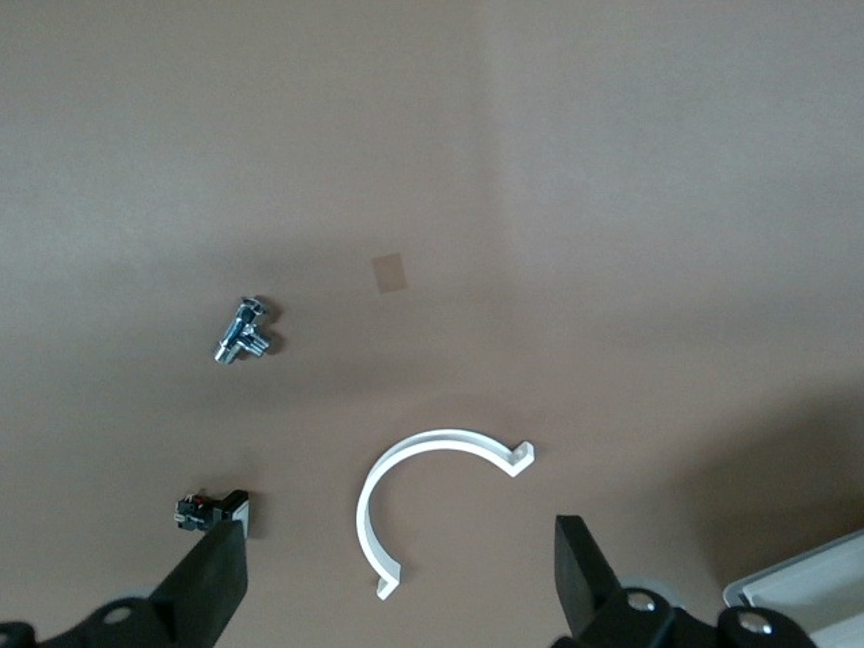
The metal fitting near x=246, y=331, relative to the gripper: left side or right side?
Left
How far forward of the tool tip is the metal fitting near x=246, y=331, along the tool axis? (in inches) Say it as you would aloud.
Eleven inches
